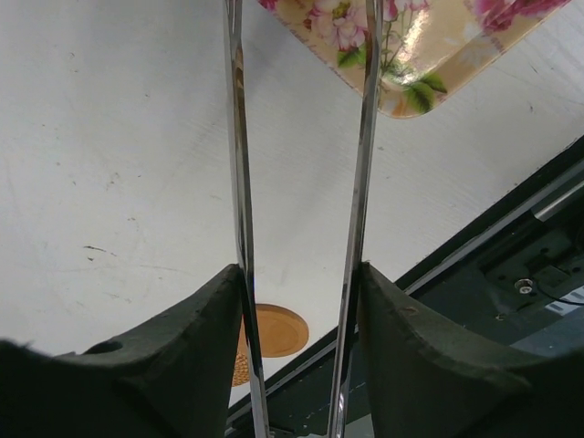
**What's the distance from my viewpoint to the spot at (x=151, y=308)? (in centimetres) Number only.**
39.3

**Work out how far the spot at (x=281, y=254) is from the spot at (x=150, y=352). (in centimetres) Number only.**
25.8

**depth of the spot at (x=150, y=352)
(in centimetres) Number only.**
6.6

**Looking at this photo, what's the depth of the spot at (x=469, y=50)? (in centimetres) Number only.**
19.9

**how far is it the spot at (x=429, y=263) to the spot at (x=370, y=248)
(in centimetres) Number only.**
5.6

